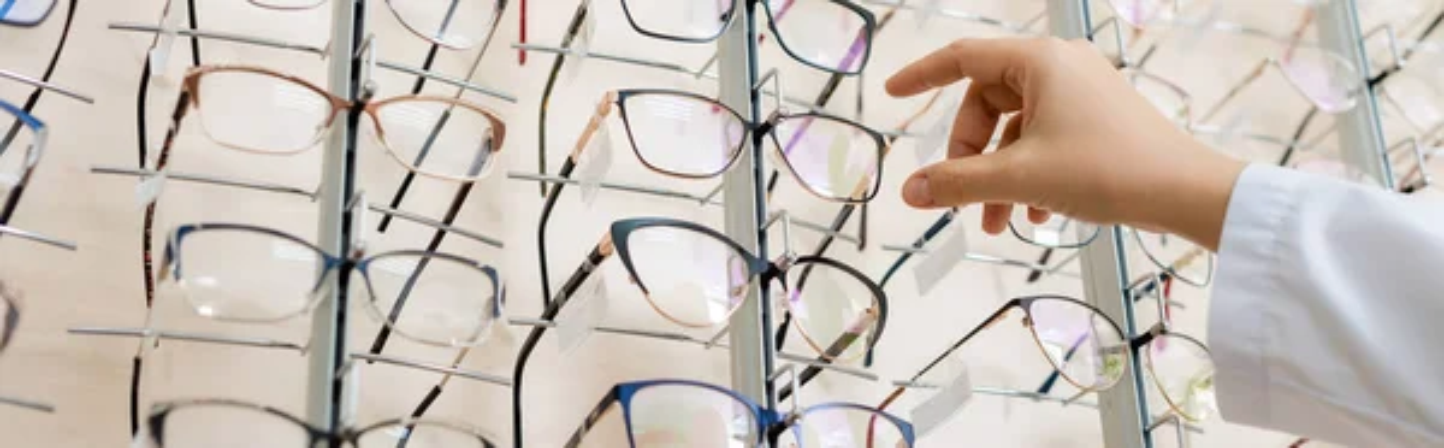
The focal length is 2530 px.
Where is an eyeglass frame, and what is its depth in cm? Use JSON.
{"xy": [335, 104], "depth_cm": 105.6}
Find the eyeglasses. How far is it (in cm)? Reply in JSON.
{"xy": [311, 114], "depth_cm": 105.7}
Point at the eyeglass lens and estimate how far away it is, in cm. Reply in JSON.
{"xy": [246, 275], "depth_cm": 100.3}
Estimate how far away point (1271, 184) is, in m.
0.888
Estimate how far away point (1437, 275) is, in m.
0.855
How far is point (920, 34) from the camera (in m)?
1.459
